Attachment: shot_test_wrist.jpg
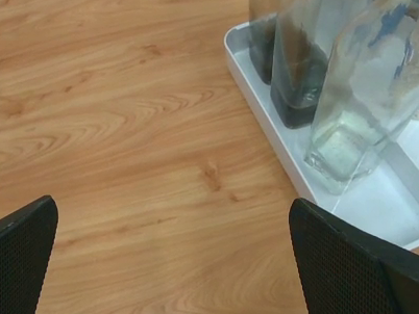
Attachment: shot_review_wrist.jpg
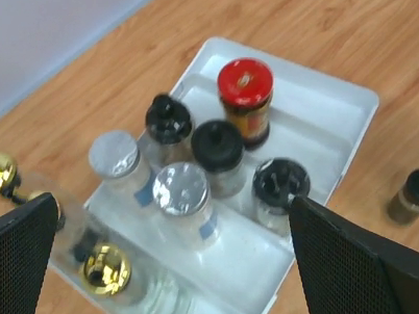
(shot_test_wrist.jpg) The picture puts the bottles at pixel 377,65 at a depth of 0.234 m.
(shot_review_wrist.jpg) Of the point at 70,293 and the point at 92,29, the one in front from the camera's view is the point at 70,293.
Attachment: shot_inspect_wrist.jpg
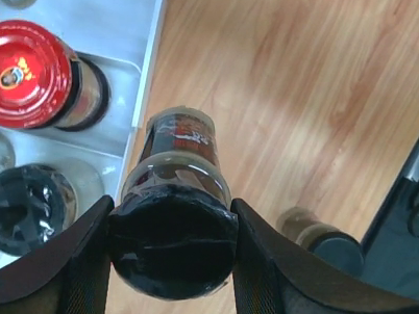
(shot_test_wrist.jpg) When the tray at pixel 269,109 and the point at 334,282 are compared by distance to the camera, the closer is the point at 334,282.
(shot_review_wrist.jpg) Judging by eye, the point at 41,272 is 0.129 m from the camera.
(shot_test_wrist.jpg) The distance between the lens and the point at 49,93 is 0.478 m.
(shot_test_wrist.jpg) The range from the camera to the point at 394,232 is 0.375 m.
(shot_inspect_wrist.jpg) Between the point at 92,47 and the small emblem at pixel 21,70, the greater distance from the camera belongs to the point at 92,47.
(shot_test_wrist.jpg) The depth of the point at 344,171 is 0.352 m.
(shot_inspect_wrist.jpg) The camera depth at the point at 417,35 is 0.382 m.
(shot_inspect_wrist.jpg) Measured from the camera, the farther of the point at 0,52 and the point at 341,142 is the point at 341,142.
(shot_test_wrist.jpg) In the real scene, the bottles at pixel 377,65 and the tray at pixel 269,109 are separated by 0.204 m, point to point.
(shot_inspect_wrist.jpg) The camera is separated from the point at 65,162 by 0.327 m.
